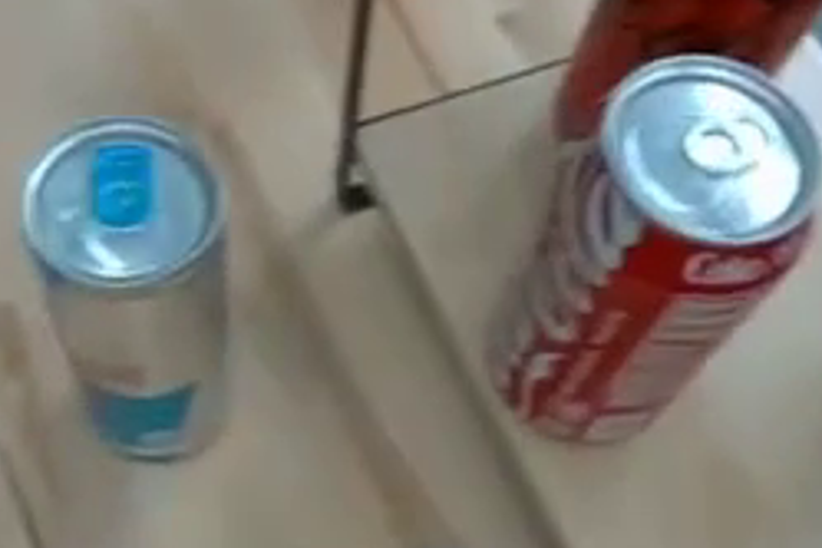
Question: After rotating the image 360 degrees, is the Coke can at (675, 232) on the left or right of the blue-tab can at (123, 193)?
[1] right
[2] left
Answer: 1

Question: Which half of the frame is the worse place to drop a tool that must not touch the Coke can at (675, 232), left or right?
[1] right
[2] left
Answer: 1

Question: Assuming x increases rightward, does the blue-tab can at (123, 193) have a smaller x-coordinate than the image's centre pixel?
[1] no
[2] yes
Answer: 2

